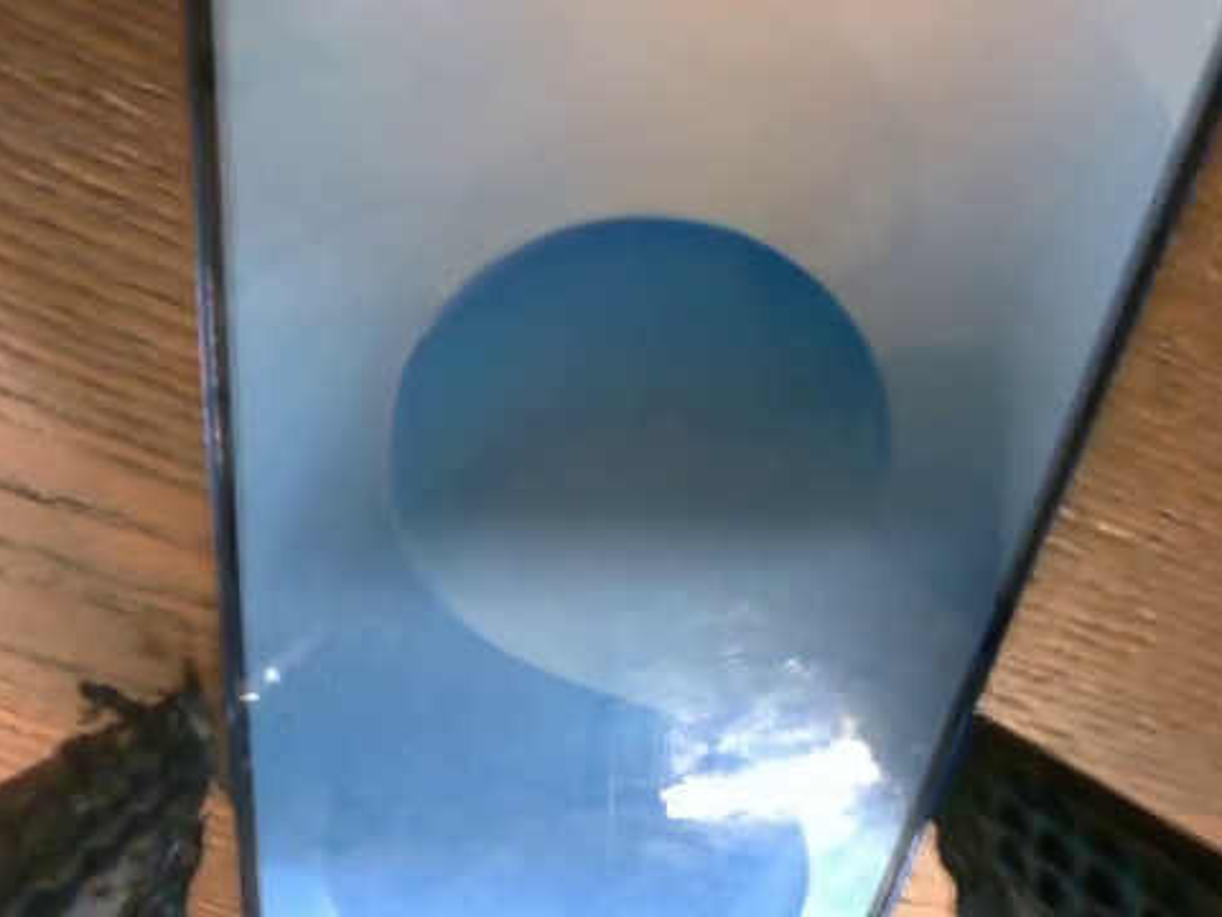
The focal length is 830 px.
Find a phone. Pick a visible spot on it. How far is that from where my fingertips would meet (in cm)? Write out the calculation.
Where the fingertips would meet: pixel (579, 753), depth ≈ 9.5 cm
Phone: pixel (678, 266), depth ≈ 7.2 cm
Forward = object depth - fingertip depth = 7.2 - 9.5 = -2.3 cm
Right of the fingertips ≈ 0.9 cm
Down from the fingertips ≈ -5.1 cm
Distance = √(forward² + right² + down²) = √((-2.3)² + 0.9² + (-5.1)²) = 5.7 cm
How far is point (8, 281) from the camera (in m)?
0.08
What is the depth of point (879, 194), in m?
0.07
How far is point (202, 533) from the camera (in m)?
0.09
